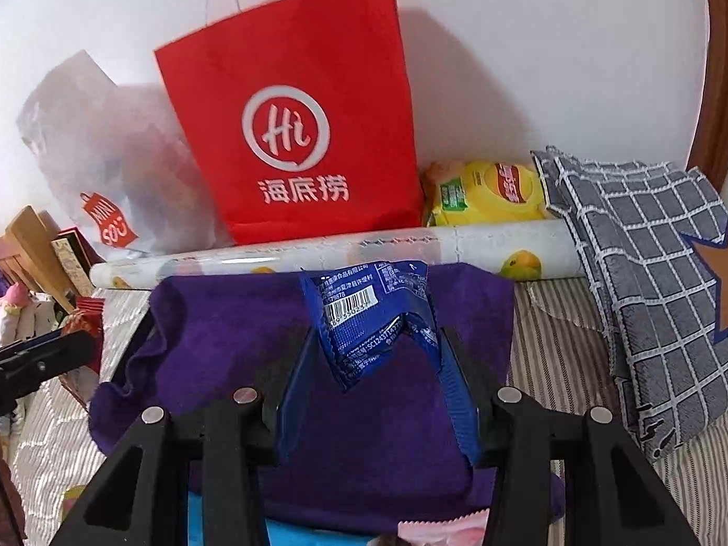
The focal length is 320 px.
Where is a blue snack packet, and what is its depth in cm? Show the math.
Location: (361, 308)
Edge pixels: (319, 334), (432, 312)
Apparent span = √((432 - 319)² + (334 - 312)²) = 115 px
Real span ≈ 4.1 cm
Depth = focal length · real span / apparent span = 320 · 4.1 / 115 = 11.4 cm
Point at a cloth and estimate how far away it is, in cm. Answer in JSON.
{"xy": [376, 459], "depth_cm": 18.7}
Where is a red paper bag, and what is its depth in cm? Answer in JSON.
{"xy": [289, 95], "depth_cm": 23.9}
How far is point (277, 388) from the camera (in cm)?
8.0
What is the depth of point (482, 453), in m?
0.06
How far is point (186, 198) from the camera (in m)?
0.34
